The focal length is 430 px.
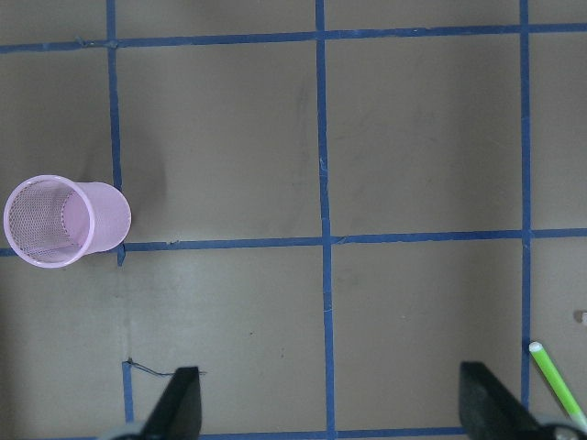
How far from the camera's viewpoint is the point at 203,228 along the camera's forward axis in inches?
19.94

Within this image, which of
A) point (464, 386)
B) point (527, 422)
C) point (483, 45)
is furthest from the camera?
point (483, 45)

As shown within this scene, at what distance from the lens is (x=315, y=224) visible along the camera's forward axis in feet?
1.657

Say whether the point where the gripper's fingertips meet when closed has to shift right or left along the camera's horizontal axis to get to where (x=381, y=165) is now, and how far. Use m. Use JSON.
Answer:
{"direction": "right", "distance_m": 0.089}

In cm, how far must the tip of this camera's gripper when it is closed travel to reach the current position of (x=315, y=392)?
38.8

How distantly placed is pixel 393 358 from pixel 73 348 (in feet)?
1.268

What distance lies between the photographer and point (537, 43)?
19.32 inches

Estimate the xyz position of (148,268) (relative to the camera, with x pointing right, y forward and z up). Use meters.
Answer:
(-0.176, 0.510, -0.057)

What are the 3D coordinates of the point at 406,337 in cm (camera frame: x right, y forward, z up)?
(13.4, 51.2, -14.1)

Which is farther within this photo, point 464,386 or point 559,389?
point 559,389

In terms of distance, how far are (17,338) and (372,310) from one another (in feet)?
1.416

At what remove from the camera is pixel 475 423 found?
0.434ft

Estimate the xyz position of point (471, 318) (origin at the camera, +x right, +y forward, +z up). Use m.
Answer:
(0.211, 0.511, -0.118)

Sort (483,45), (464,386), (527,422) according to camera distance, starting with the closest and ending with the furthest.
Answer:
(527,422) → (464,386) → (483,45)

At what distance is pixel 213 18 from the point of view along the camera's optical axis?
1.614ft

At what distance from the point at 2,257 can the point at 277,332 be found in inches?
13.50

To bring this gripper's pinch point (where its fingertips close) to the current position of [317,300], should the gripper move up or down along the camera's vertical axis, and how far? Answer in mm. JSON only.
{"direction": "down", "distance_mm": 38}

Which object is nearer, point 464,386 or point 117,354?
point 464,386

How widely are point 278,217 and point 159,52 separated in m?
0.236

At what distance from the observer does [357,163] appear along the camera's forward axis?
0.501m

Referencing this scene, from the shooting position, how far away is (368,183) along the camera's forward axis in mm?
502

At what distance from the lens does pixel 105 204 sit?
44.3 centimetres

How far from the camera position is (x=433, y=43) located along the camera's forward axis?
0.492 meters

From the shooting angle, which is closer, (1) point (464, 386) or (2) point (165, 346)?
(1) point (464, 386)

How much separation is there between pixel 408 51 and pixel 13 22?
462 mm

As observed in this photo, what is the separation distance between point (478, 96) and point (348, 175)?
176 millimetres

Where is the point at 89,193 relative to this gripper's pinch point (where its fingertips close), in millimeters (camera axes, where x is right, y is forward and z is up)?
(-214, 259, 83)
